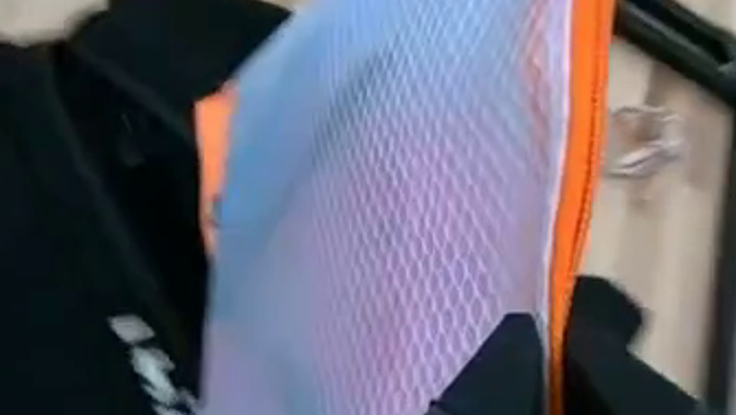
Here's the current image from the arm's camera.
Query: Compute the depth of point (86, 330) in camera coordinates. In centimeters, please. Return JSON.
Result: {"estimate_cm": 35.3}
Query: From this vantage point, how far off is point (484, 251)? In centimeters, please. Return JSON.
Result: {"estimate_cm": 11.4}
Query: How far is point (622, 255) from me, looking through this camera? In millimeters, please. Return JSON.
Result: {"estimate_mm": 547}
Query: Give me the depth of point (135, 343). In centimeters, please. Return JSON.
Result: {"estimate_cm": 35.6}
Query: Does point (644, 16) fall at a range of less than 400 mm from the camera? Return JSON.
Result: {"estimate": false}
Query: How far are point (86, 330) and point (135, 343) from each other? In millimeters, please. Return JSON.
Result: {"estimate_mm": 22}
